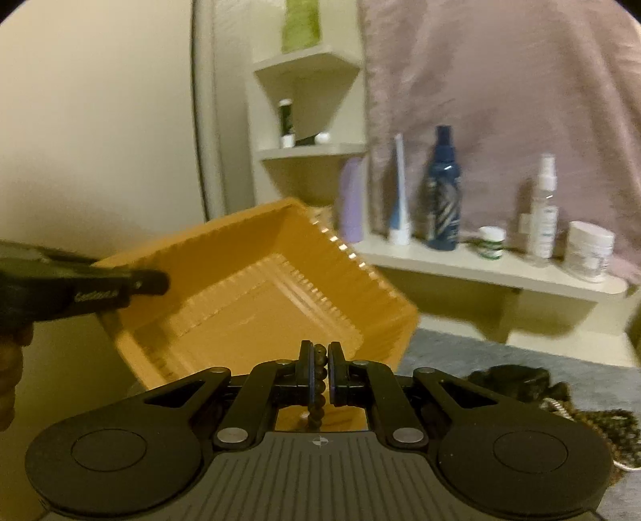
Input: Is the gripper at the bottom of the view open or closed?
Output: Nearly closed
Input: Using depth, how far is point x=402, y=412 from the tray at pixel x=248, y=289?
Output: 26.8 cm
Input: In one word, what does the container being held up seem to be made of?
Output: Plastic
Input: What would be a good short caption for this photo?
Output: Black grippers work near a tilted yellow-orange bin, with toiletries on a white shelf behind it.
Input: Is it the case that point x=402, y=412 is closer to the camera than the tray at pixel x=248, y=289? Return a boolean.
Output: true
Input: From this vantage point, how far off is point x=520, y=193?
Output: 30.2 cm
